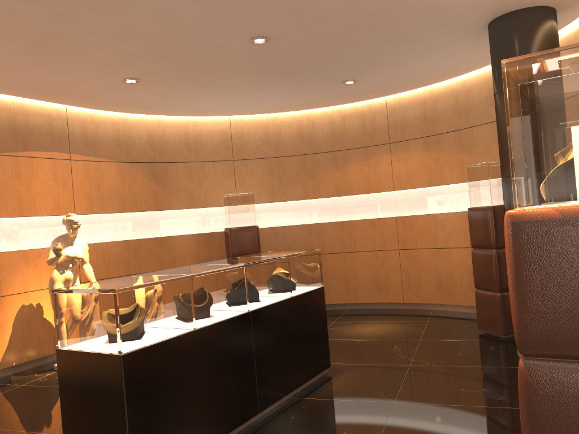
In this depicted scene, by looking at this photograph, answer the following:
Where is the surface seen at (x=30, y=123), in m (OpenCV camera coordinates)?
(-3.26, -1.18, 6.31)

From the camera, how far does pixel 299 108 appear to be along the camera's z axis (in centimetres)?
807

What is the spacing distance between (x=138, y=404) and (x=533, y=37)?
451 cm

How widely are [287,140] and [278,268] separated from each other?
4371 mm

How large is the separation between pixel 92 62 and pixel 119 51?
0.43 metres

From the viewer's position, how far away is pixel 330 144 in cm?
821

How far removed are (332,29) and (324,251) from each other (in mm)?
4202

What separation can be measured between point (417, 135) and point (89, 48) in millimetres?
4752

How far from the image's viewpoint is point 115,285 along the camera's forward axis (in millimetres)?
3048

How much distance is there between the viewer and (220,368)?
3540 millimetres

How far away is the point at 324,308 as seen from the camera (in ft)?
16.2

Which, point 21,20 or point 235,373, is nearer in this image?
point 235,373

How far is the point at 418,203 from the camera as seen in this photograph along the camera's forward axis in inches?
299

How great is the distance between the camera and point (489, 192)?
567 cm

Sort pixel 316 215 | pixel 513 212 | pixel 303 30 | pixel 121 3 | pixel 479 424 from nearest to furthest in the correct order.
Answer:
1. pixel 513 212
2. pixel 479 424
3. pixel 121 3
4. pixel 303 30
5. pixel 316 215

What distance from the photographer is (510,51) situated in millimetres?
4733

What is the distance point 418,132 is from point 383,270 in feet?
7.26

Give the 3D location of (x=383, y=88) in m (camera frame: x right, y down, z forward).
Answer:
(1.35, -1.85, 7.21)

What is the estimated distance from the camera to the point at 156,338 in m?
3.07

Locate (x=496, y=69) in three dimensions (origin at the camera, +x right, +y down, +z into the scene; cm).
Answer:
(202, -144, 490)

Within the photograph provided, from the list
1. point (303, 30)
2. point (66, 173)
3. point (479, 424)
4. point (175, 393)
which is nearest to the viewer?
point (175, 393)

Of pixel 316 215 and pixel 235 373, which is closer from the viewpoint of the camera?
pixel 235 373

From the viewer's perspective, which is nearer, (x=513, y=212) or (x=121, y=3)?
(x=513, y=212)
